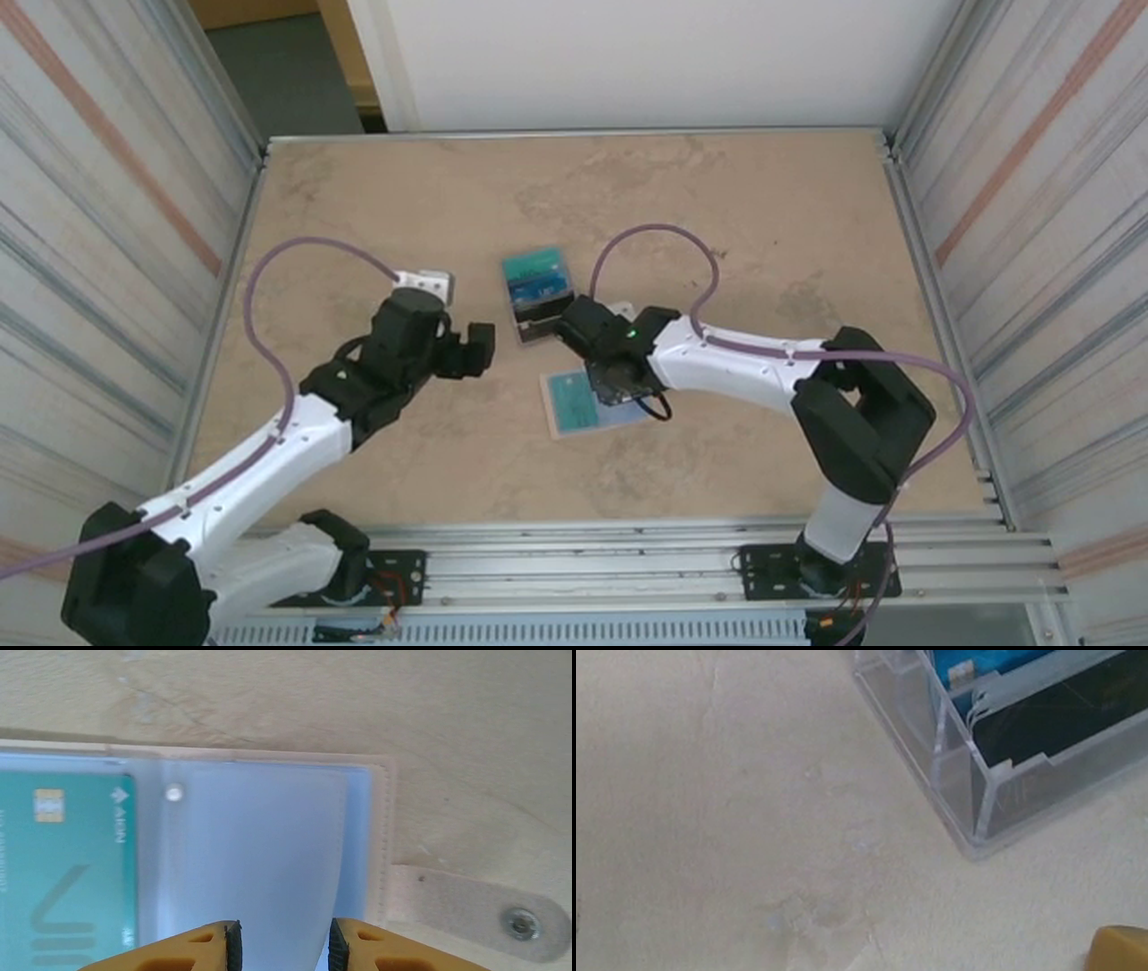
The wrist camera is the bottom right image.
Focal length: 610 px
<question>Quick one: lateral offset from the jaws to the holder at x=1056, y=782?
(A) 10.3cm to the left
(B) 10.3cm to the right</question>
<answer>B</answer>
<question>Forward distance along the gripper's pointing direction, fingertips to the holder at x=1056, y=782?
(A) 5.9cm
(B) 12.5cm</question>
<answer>B</answer>
